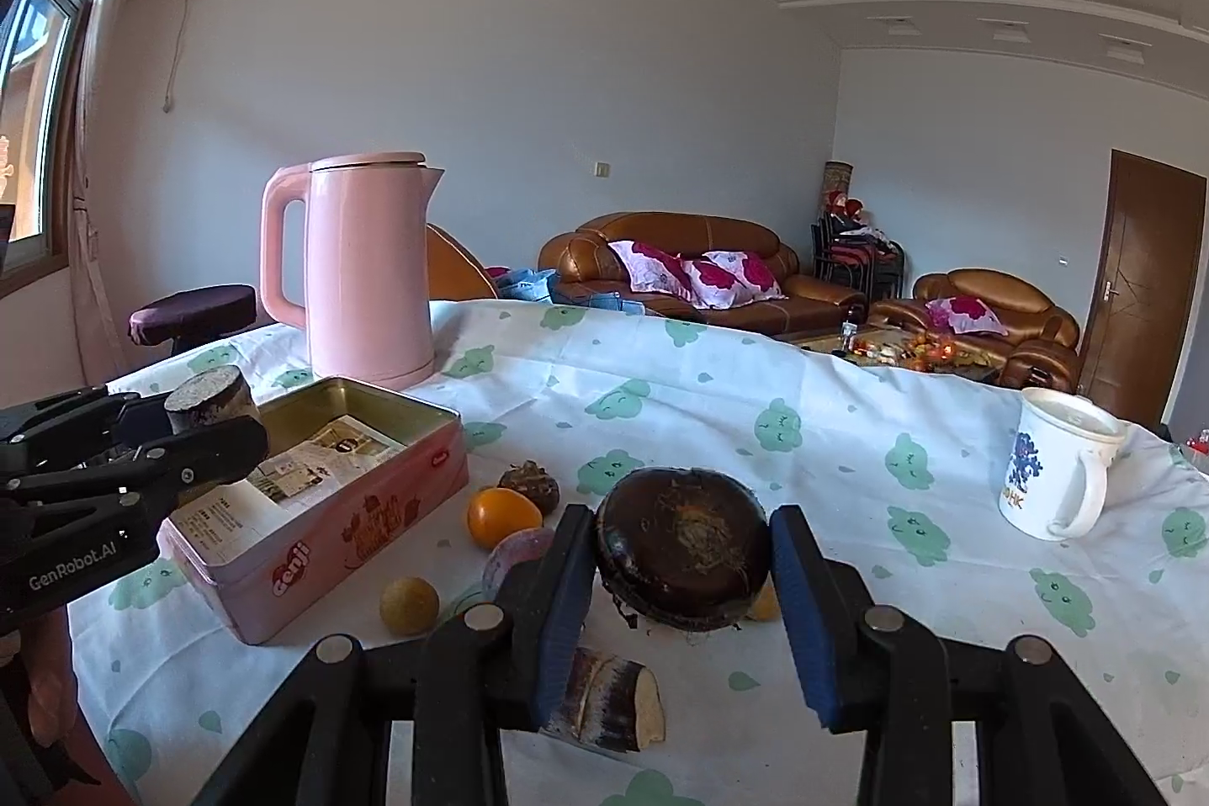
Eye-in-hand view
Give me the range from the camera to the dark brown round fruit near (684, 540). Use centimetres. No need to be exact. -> 11 centimetres
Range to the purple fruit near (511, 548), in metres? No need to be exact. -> 0.20 metres
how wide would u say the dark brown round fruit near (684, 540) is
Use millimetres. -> 38 millimetres
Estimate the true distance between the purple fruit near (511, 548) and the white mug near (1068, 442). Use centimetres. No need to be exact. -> 35 centimetres
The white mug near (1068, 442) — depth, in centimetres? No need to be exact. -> 29 centimetres
